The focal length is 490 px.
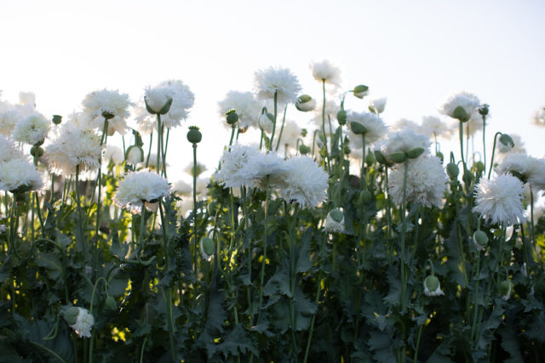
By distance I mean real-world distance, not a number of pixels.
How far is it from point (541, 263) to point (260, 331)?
172 centimetres

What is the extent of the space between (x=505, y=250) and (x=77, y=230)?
203cm

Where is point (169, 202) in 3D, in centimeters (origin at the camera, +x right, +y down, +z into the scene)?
(-43, 9, 202)

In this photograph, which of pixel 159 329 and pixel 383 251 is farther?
pixel 383 251

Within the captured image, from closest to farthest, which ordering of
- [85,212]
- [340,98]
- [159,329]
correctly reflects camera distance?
[159,329] < [85,212] < [340,98]

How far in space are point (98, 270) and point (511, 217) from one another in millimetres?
1738

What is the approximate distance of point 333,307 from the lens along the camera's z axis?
2.35 m

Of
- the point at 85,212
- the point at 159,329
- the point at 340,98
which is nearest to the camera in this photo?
the point at 159,329

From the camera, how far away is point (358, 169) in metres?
3.35

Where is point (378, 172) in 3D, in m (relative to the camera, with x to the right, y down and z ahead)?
(0.63, -0.06, 2.89)

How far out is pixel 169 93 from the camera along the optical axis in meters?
2.05

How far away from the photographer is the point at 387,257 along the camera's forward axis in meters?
2.27

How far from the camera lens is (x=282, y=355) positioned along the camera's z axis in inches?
79.8

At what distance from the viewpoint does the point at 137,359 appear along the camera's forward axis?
1998 millimetres

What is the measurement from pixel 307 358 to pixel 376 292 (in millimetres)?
468

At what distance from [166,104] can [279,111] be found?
92 centimetres

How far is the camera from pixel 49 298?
1.94 m

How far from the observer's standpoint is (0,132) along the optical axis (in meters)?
2.54

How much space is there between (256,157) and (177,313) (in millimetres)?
714

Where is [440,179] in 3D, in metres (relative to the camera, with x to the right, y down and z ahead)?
(0.71, -0.01, 2.05)

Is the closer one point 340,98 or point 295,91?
point 295,91

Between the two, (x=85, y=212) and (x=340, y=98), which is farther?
(x=340, y=98)

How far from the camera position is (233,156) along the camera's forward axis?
1816 mm
